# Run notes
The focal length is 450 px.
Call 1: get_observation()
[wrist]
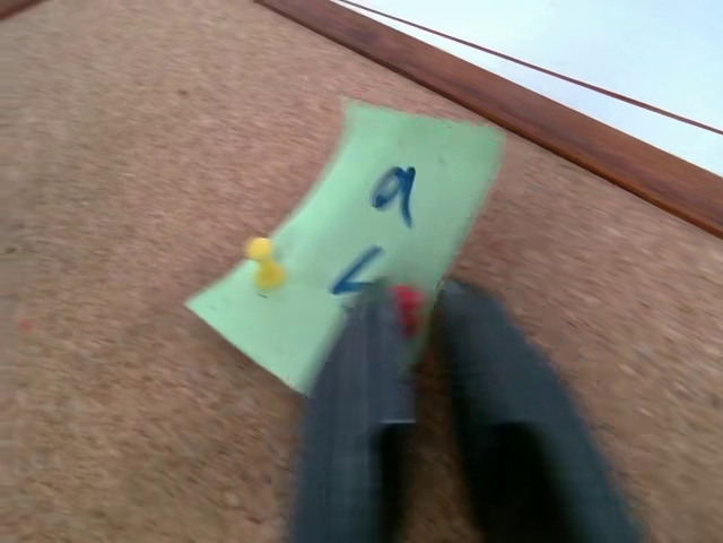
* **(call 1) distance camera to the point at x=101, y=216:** 13 cm.
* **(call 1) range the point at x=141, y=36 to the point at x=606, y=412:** 21 cm.
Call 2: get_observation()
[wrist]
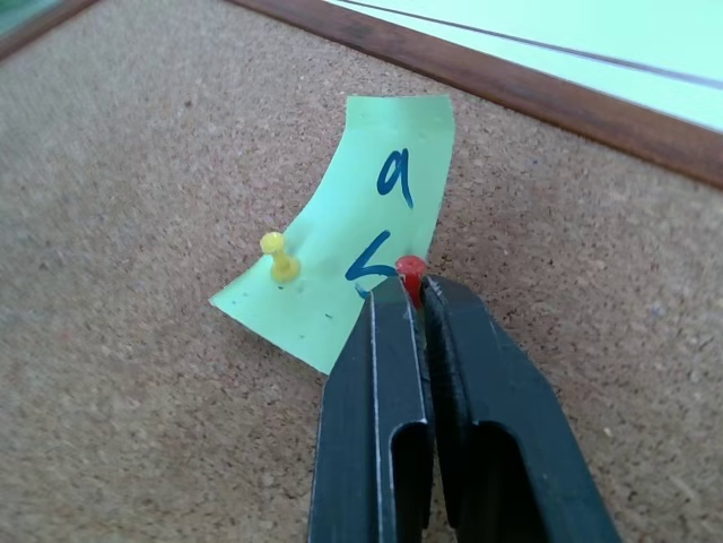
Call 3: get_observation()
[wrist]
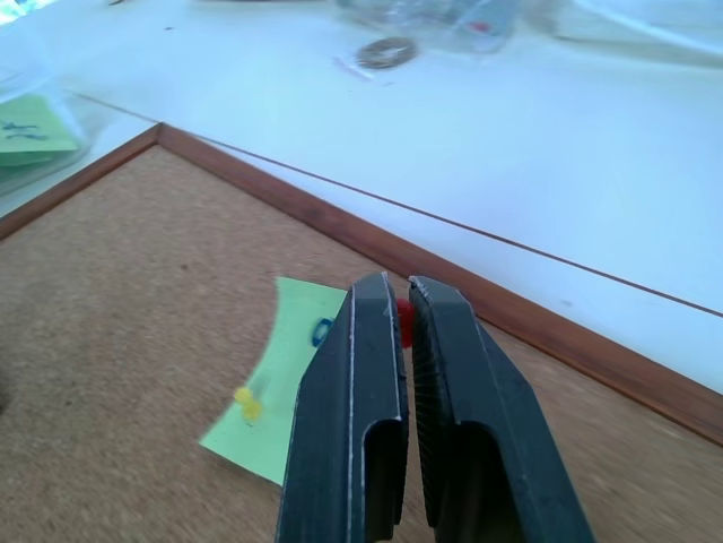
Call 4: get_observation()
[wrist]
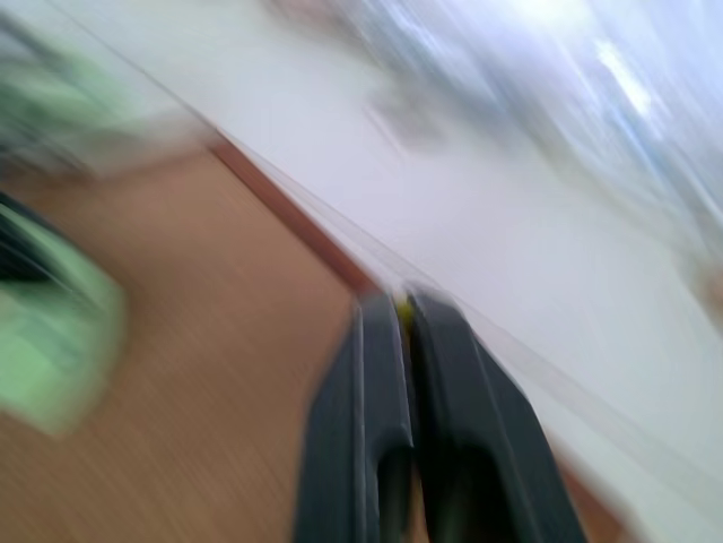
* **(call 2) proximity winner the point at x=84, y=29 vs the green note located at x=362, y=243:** The green note located at x=362, y=243.
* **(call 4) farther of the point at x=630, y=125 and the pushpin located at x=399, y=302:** The point at x=630, y=125.
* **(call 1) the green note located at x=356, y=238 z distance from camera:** 12 cm.
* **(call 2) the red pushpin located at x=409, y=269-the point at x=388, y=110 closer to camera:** The red pushpin located at x=409, y=269.
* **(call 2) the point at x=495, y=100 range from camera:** 14 cm.
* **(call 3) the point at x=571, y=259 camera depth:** 19 cm.
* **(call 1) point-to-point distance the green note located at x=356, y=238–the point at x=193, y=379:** 5 cm.
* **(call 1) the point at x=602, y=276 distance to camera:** 11 cm.
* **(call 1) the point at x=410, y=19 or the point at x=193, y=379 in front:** The point at x=193, y=379.
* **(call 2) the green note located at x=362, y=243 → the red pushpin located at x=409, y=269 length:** 2 cm.
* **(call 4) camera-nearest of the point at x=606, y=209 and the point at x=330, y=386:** The point at x=330, y=386.
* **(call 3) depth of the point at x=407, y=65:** 34 cm.
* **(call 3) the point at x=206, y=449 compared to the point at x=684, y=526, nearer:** The point at x=684, y=526.
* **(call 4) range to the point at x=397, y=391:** 6 cm.
